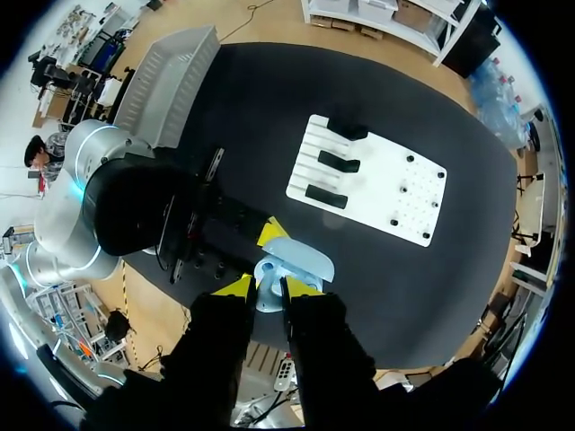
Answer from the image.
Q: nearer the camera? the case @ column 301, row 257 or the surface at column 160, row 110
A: Closer: the case @ column 301, row 257
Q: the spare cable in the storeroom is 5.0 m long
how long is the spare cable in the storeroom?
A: 5.0 m
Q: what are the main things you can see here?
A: robot arms, black table, white board, light blue case, grey bin
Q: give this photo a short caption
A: two robot grippers at work over a black table
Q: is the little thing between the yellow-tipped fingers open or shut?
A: open
